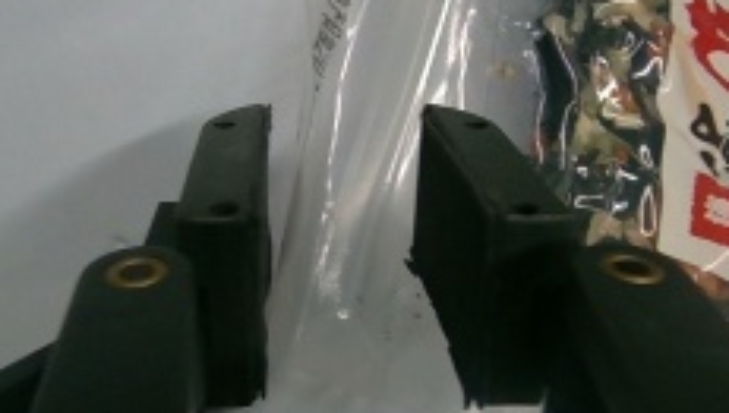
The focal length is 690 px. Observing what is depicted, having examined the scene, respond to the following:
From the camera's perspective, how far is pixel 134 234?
3.91 inches

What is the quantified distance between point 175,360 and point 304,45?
0.077m

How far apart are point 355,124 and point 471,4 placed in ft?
0.123

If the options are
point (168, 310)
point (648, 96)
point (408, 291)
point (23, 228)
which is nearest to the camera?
point (168, 310)

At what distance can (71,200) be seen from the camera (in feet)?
0.317

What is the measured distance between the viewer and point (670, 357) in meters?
0.064

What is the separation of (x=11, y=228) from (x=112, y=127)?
0.86 inches

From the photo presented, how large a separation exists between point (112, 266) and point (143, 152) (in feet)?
0.121

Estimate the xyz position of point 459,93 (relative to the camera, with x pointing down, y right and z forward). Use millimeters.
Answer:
(-20, 16, 123)

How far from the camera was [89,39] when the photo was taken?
0.349 feet

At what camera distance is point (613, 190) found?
12.8cm

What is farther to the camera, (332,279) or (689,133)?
(689,133)

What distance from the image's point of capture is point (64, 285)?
93 mm

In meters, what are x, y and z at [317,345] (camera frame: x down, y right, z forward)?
(0.022, -0.008, 0.107)

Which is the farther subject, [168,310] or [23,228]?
[23,228]

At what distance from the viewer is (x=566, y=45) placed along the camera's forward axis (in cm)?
13.6

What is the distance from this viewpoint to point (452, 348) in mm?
92

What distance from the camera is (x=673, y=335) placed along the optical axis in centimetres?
6.7

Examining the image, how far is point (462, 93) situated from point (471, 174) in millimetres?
43

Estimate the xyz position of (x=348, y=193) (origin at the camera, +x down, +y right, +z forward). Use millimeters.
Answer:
(-2, -3, 112)

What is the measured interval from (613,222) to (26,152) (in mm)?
98

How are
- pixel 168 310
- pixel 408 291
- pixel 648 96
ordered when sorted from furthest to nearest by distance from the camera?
pixel 648 96, pixel 408 291, pixel 168 310

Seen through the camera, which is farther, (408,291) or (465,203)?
(408,291)
